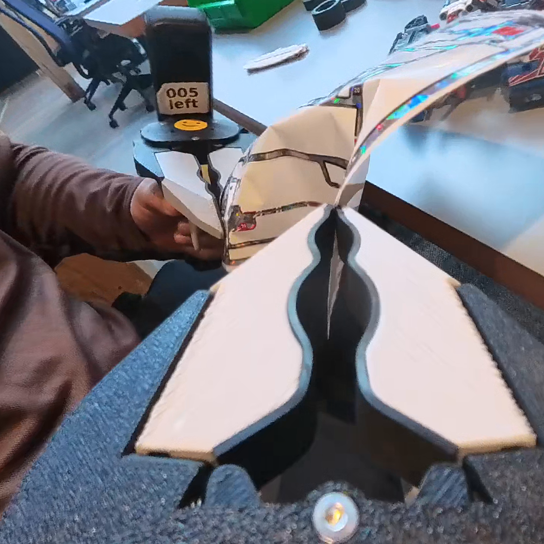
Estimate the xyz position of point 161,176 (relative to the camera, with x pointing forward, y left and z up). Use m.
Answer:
(0.283, 0.069, 0.063)

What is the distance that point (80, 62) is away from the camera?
339.8 centimetres

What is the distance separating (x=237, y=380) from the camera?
0.254 ft

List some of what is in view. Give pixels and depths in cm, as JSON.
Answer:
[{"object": "sheet", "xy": [385, 105], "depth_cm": 12.8}]

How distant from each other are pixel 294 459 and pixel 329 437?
19.5 cm

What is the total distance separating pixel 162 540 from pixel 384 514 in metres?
0.027

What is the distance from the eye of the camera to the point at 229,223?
9.08 inches

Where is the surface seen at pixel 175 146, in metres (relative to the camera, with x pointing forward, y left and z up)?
(0.321, 0.069, 0.094)

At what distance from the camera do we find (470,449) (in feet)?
0.200

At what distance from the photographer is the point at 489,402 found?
0.067 metres

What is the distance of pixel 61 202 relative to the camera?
426 mm

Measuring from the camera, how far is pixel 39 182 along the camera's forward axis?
43.0cm

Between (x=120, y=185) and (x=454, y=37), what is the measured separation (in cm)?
32.8

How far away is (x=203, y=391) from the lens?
7.6 cm
